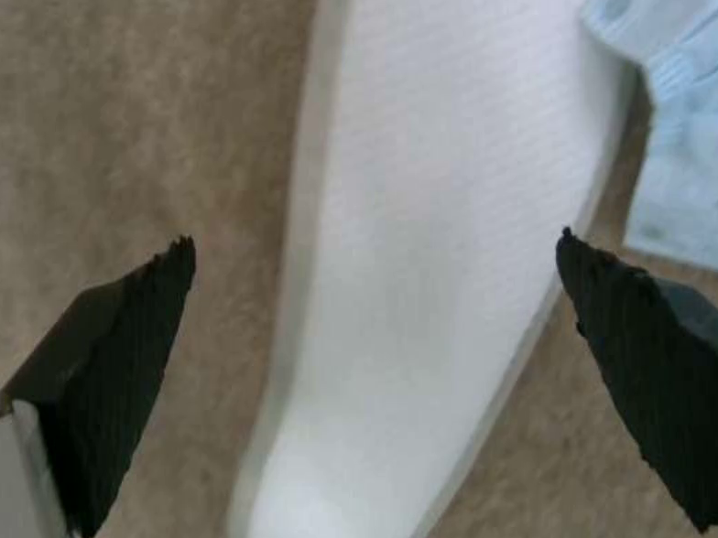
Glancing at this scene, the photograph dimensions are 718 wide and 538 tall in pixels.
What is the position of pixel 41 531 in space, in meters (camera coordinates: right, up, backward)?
(-0.043, -0.027, -0.059)

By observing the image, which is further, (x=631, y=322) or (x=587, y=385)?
(x=587, y=385)

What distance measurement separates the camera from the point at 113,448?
0.086m

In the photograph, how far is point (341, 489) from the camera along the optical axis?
223mm

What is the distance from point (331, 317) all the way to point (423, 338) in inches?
1.69

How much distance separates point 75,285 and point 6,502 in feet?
0.676

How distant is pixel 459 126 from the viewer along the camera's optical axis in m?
0.182

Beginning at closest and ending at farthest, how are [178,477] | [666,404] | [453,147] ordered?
1. [666,404]
2. [453,147]
3. [178,477]

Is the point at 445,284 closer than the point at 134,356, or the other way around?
the point at 134,356

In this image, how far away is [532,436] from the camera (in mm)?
195

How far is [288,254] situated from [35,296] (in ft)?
0.511

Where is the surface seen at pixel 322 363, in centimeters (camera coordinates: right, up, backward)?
(-1.7, -3.4, -21.4)

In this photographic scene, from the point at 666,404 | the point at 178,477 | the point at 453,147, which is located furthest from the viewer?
the point at 178,477

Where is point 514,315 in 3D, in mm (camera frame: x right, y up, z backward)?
(65, -14, -190)

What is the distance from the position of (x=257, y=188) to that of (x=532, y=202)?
4.69 inches

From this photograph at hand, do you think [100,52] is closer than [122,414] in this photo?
No

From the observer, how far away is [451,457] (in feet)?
0.676

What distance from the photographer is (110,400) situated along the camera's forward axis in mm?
85

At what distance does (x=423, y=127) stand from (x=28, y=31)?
19.9cm

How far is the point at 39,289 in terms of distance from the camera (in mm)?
244

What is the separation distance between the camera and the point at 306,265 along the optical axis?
208 mm

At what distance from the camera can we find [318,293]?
8.22 inches

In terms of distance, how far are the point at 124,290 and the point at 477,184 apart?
13.7 cm
